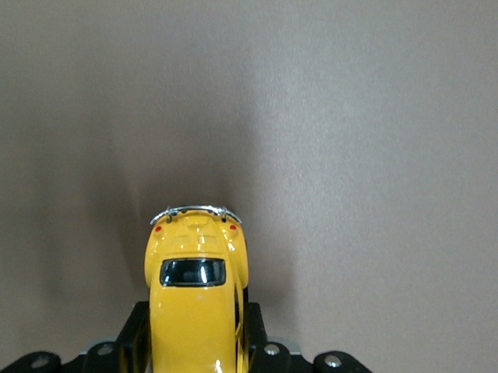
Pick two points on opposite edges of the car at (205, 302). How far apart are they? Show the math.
True span: about 3.7 cm
Edges: (149, 302), (244, 302)
Span in pixels = 244 - 149 = 95 px
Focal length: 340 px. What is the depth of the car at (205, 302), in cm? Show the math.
Depth = focal length * true span / span in pixels = 340 * 3.7 / 95 = 13.2 cm
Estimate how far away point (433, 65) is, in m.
0.149
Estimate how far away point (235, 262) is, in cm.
14.0
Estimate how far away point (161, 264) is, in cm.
13.2
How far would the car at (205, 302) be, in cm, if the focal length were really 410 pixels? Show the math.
Depth = focal length * true span / span in pixels = 410 * 3.7 / 95 = 16.0 cm
